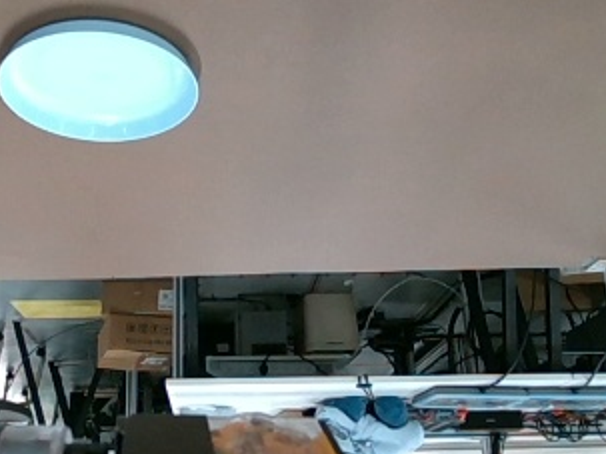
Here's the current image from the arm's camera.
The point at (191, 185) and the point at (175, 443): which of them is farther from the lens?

The point at (191, 185)

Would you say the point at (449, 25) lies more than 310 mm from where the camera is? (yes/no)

Yes

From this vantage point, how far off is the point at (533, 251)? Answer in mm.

Approximately 1231 mm

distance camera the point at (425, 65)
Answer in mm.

Approximately 743 mm

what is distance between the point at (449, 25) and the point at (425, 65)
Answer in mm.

Approximately 60 mm

